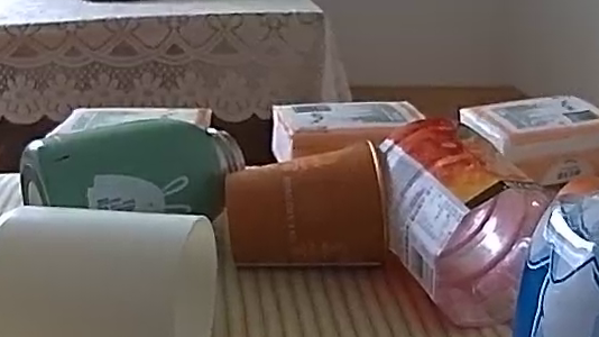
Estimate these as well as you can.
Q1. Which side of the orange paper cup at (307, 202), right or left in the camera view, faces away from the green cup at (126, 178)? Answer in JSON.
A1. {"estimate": "right"}

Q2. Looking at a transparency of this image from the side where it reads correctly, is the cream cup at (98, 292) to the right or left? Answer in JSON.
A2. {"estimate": "left"}

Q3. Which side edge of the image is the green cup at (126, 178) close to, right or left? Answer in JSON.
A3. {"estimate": "left"}

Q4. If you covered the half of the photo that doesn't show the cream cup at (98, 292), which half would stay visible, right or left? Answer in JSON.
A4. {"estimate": "left"}

